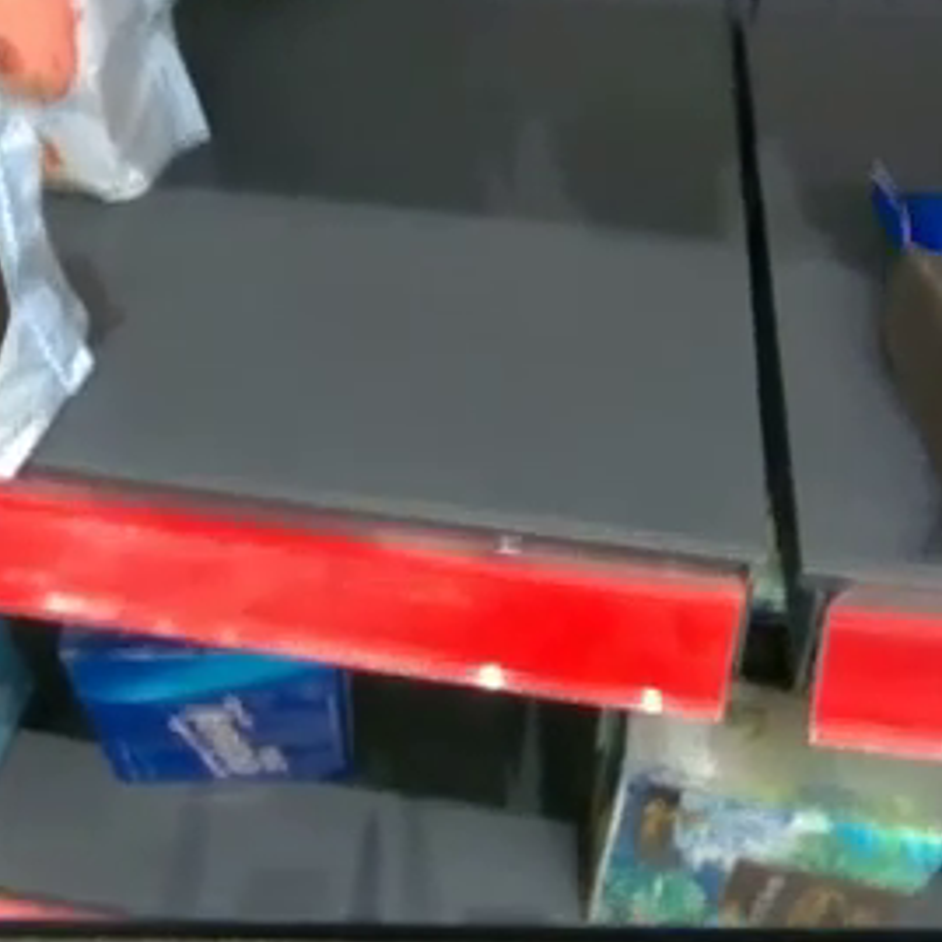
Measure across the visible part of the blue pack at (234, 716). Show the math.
Physical size ≈ 13.6 cm
Opposite edges: (86, 702), (344, 728)
Apparent size = √((344 - 86)² + (728 - 702)²) = 259 px
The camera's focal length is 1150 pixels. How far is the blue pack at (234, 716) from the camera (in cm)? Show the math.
Distance = focal length × physical size / apparent size = 1150 × 13.6 / 259 = 60.4 cm
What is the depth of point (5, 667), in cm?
66.2
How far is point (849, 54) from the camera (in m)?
0.47
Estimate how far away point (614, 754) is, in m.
0.54
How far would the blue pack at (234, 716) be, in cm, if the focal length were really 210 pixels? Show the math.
Distance = focal length × physical size / apparent size = 210 × 13.6 / 259 = 11.0 cm
